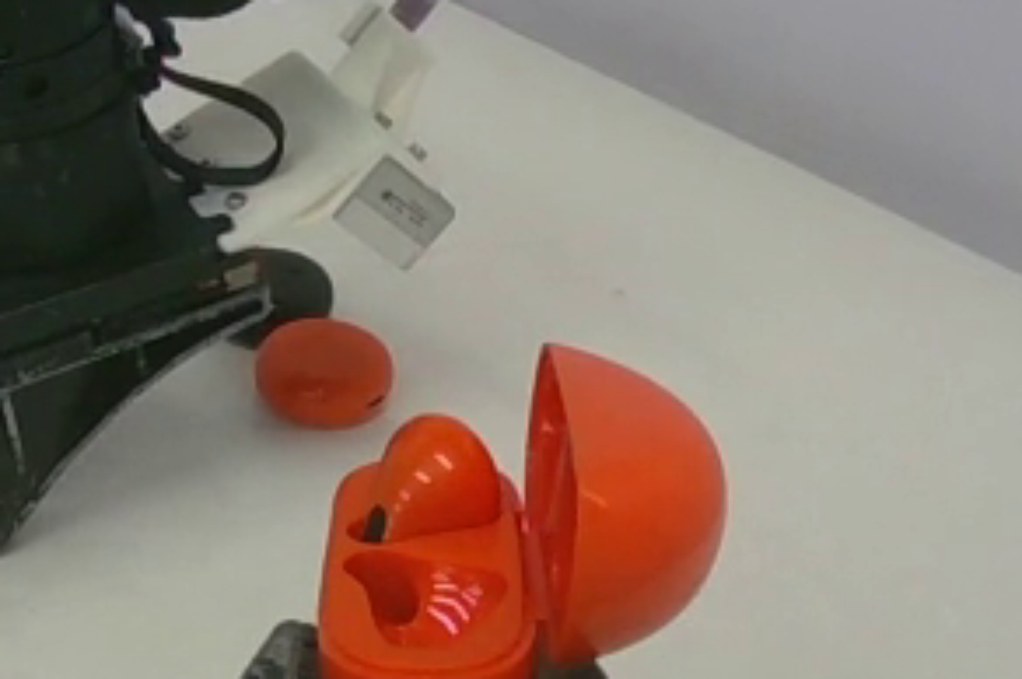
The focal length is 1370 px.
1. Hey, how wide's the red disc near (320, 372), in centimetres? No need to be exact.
I'd put it at 5 centimetres.
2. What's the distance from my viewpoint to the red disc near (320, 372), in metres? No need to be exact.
Looks like 0.47 metres.
